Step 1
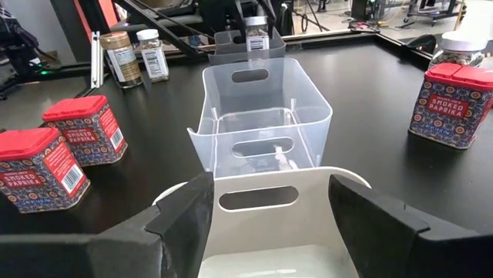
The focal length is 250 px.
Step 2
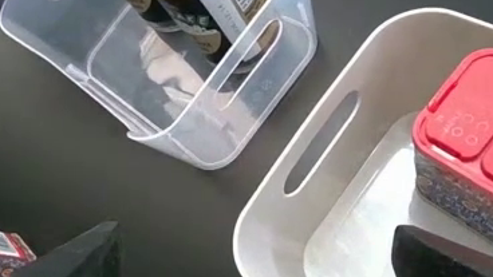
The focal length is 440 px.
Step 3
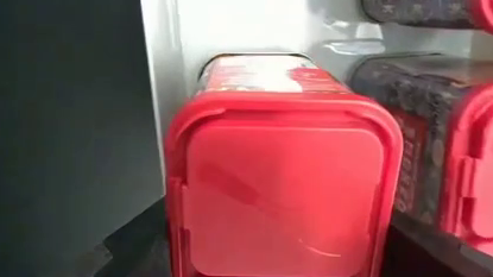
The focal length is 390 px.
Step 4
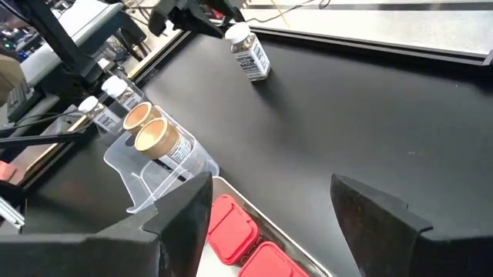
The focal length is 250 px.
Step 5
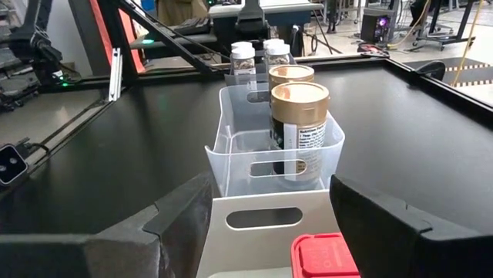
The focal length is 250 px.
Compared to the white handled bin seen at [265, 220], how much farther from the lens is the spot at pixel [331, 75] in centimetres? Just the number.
42.2
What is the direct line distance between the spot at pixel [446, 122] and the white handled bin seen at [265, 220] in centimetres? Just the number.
36.9
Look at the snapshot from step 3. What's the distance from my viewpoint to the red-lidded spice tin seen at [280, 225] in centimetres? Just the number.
7.9
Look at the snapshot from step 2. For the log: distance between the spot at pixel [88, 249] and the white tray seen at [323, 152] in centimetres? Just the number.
14.5
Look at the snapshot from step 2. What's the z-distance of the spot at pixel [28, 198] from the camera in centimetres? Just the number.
34.5
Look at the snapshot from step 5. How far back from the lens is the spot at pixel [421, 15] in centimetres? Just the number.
351.8
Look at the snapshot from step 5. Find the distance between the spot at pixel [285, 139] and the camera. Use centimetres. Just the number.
25.6
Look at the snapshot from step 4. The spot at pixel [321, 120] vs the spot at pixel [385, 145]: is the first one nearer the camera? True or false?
False
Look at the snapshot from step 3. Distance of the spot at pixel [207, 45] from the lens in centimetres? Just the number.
15.5
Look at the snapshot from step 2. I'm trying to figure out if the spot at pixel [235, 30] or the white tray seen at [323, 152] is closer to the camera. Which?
white tray seen at [323, 152]
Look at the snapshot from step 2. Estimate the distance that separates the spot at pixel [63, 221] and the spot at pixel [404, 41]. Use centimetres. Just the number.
26.6
